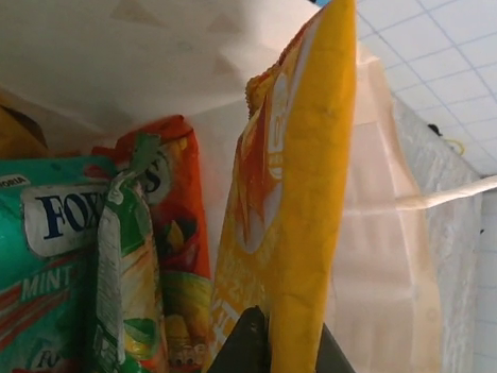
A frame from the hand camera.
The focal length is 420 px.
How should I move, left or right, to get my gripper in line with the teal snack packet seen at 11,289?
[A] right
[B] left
B
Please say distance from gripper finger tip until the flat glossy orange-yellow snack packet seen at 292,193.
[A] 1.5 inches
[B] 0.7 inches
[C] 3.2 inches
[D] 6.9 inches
A
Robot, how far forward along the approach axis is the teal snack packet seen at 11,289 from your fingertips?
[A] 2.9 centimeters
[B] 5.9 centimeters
B
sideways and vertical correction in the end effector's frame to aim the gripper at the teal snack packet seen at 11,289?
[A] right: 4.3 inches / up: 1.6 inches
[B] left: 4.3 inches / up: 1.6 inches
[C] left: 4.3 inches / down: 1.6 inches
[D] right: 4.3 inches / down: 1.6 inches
C
